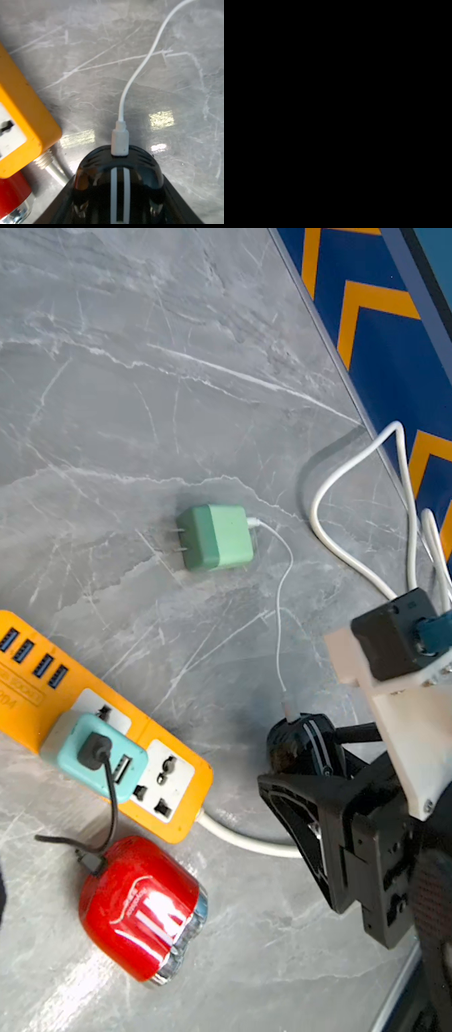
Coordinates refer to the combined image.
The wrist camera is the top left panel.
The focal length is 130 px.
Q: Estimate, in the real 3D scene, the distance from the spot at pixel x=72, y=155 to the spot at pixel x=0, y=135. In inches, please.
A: 2.4 in
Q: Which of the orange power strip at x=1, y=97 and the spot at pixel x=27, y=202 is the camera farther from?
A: The spot at pixel x=27, y=202
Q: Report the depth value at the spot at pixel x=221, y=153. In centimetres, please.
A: 11.9 cm
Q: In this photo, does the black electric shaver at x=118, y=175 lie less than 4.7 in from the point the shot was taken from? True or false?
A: True
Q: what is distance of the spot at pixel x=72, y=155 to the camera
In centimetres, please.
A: 13.3 cm
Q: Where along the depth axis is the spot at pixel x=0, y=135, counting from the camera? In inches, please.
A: 4.0 in
